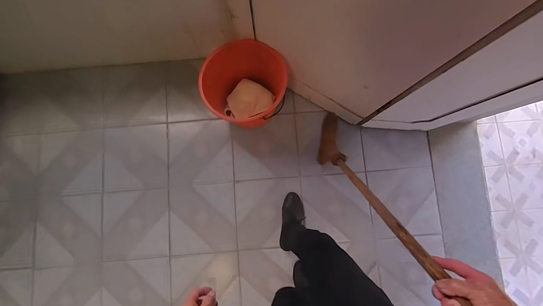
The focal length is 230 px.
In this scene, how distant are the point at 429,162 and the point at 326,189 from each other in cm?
52.6

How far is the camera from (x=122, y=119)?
117.7cm

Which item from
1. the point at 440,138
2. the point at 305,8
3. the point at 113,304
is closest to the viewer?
the point at 305,8

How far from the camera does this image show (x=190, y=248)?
1.08m

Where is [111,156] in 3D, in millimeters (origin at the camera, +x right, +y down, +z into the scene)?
(-786, 15, 1149)

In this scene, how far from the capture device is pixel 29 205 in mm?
1212

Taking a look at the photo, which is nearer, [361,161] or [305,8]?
[305,8]

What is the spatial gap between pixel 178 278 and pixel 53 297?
1.976ft

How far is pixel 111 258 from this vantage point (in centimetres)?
106.9

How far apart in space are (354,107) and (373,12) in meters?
0.34

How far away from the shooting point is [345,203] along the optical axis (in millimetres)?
1088

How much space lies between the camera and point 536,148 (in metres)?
1.18

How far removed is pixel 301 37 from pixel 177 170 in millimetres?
808

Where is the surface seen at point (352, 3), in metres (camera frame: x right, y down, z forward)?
(0.275, -0.504, 0.792)

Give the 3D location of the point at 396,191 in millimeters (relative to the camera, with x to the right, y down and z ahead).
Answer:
(596, 183, 1119)

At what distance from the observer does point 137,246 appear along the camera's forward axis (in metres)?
1.07

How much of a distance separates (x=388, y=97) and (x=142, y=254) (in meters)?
1.24

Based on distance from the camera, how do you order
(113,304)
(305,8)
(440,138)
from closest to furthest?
(305,8), (113,304), (440,138)

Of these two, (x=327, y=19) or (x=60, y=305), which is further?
(x=60, y=305)

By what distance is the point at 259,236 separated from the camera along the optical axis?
1.09 m

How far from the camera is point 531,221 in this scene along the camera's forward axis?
115.2cm

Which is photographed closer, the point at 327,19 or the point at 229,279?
the point at 327,19

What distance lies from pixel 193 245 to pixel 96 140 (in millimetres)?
704
